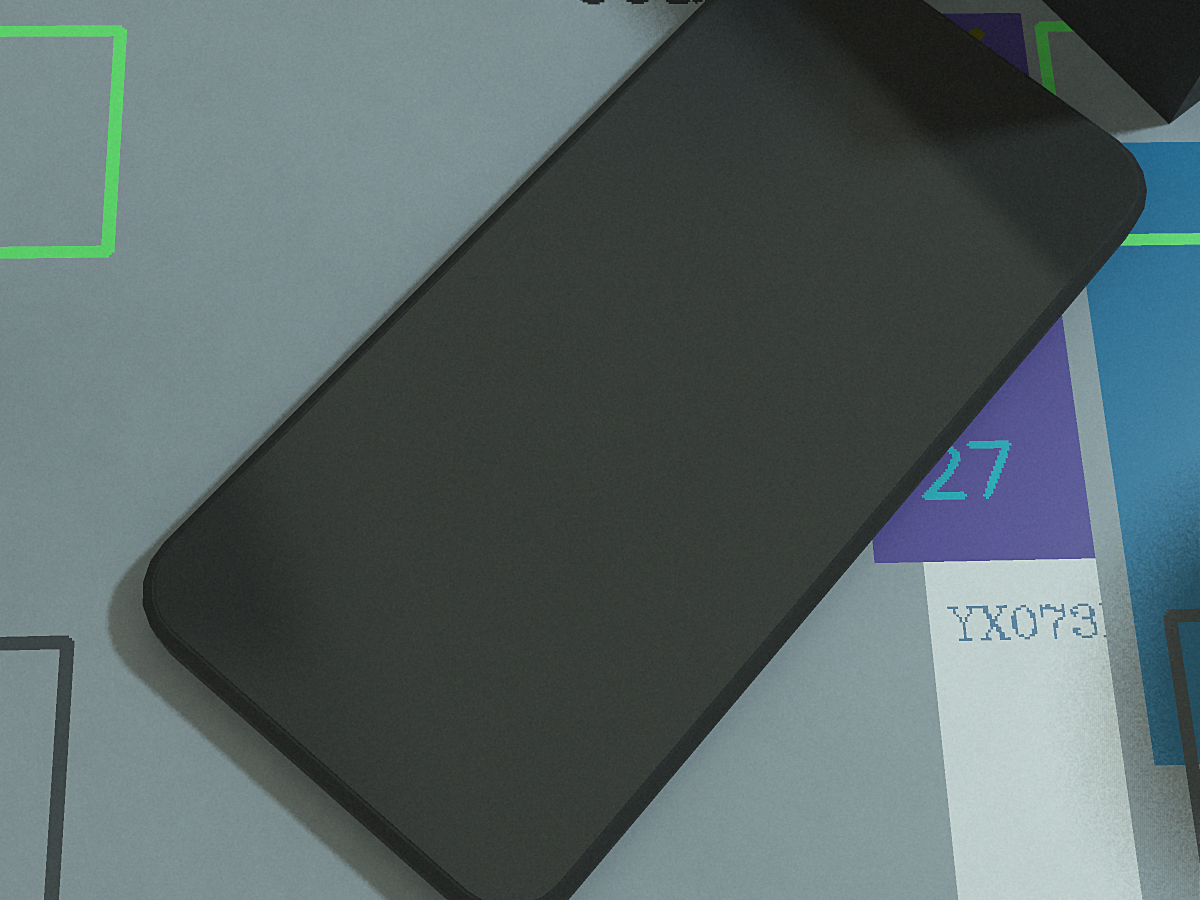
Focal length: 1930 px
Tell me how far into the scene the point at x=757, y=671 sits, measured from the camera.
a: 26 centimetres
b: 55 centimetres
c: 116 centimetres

a

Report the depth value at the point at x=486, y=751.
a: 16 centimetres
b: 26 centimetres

b

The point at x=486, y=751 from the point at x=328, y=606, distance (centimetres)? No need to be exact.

3 centimetres.

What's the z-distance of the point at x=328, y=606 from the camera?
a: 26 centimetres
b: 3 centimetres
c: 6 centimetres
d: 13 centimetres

a

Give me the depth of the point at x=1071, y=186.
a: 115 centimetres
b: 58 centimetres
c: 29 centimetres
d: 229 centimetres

c

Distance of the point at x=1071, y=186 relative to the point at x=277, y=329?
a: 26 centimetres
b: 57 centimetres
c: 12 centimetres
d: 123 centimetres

c

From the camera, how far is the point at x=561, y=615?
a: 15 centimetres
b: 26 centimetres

b

